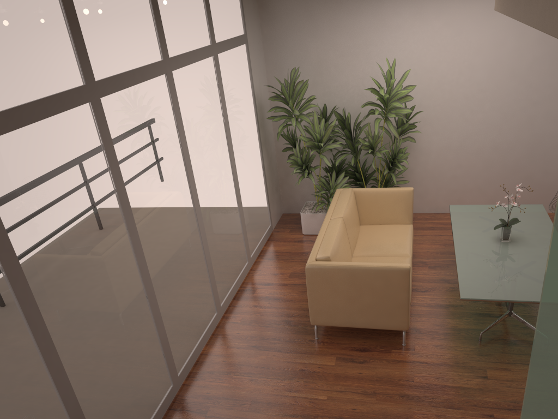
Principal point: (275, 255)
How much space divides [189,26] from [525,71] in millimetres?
3806

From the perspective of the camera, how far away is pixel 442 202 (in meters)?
6.42

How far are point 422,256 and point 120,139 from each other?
368 cm

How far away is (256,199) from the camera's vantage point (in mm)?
5916

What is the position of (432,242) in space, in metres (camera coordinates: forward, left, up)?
(5.81, -1.90, 0.17)

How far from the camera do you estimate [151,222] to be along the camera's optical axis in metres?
3.59

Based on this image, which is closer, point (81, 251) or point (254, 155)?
point (81, 251)

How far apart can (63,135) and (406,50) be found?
439cm

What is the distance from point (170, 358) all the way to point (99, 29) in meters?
2.42

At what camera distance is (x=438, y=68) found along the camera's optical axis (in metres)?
5.66

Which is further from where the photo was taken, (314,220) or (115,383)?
(314,220)

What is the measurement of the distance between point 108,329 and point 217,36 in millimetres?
3097

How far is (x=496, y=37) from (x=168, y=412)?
5.19 m

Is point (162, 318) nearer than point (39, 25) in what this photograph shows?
No

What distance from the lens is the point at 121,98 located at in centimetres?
320

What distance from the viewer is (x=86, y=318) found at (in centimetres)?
290

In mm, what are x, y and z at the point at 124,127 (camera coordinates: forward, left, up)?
(3233, 1014, 862)

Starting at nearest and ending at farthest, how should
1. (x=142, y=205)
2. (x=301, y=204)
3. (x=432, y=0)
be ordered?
1. (x=142, y=205)
2. (x=432, y=0)
3. (x=301, y=204)

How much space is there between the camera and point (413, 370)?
3945 millimetres

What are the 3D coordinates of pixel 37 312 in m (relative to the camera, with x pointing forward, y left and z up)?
(2.51, 1.24, -0.29)

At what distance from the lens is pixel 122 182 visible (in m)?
3.21

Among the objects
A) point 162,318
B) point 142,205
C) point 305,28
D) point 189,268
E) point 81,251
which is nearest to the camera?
point 81,251

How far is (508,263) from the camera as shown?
416 centimetres
